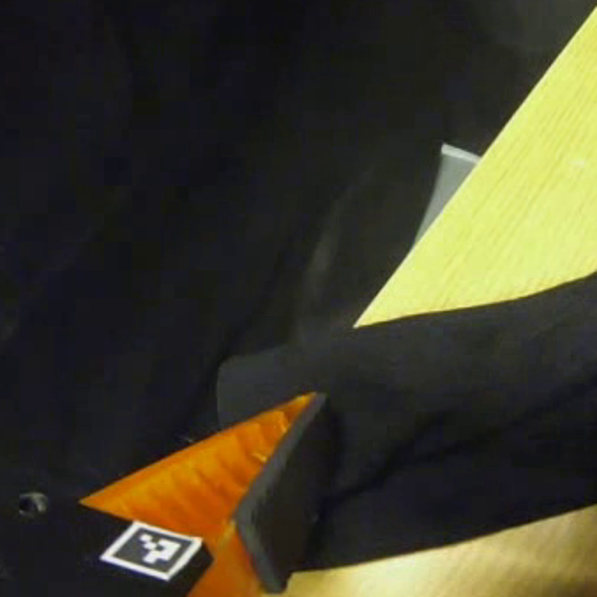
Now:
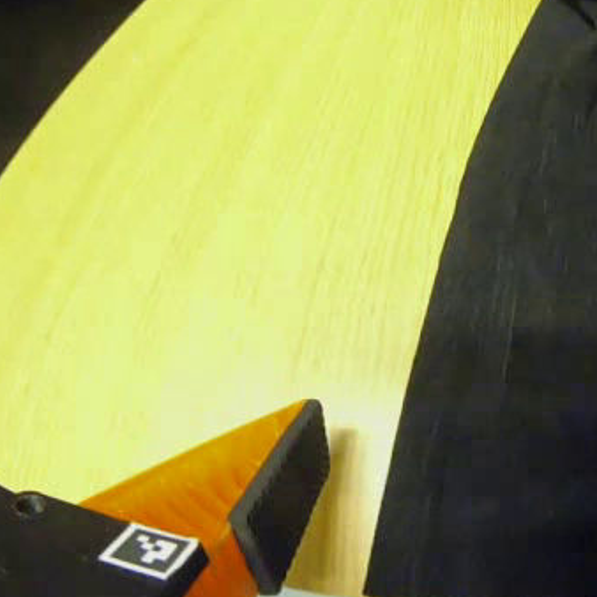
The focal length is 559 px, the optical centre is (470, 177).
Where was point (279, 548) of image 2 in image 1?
on the gripper
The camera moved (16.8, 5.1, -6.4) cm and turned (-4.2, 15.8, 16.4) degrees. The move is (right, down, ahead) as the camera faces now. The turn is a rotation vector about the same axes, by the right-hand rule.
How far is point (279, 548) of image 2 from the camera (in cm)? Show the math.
Same point in image 1: it moves with the camera, so can't triangulate
Estimated depth ≈ 9.4 cm
